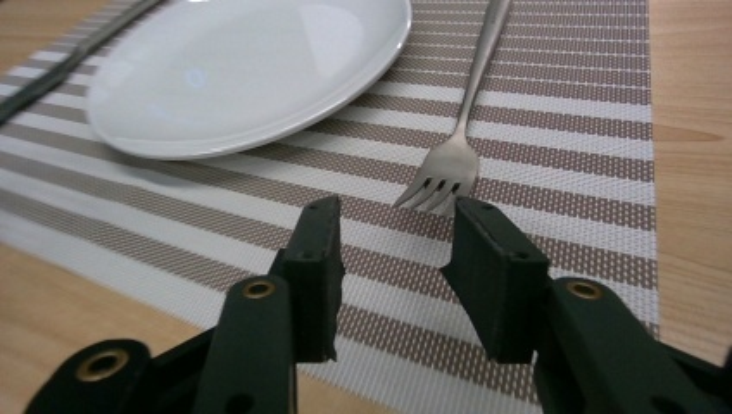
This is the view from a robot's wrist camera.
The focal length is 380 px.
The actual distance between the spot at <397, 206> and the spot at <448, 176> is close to 2.5 cm.
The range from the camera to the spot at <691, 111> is 15.8 cm.
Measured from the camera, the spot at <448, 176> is 15.8 cm away.
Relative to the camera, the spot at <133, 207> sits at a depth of 18.3 cm.
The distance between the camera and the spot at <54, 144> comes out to 23.0 cm.
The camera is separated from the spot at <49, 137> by 23.6 cm.
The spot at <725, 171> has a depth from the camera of 13.8 cm.
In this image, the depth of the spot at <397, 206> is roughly 15.5 cm.
